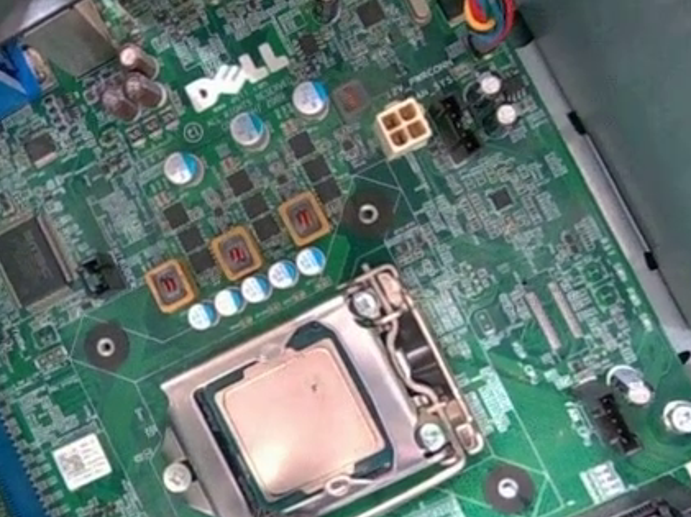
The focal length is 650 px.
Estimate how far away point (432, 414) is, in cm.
15.8
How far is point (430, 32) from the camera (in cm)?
16.0
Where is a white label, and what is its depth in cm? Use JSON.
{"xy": [82, 463], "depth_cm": 17.0}
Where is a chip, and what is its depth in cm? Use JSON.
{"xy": [25, 250], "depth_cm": 17.1}
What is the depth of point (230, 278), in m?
0.159
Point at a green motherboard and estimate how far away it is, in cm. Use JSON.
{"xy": [485, 219], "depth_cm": 15.9}
